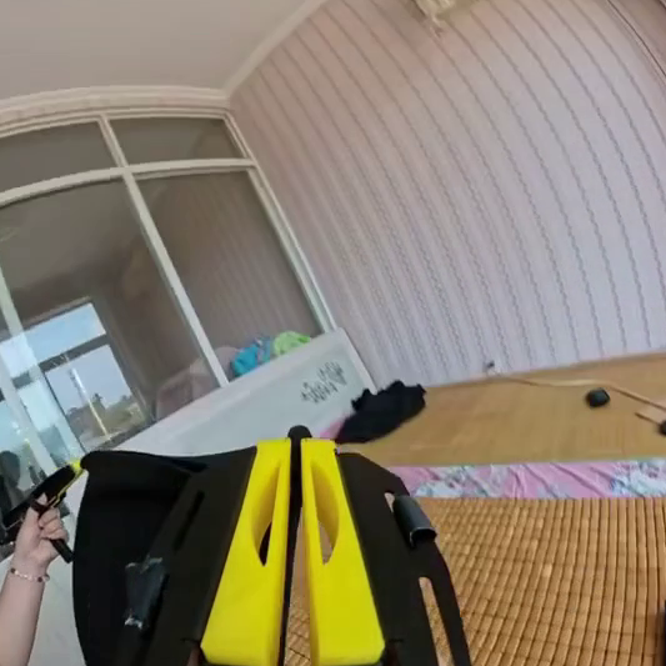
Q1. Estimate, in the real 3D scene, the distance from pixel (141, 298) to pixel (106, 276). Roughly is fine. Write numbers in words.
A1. twenty-one centimetres

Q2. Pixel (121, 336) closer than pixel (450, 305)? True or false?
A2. true

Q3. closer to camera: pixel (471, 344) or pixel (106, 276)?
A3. pixel (106, 276)

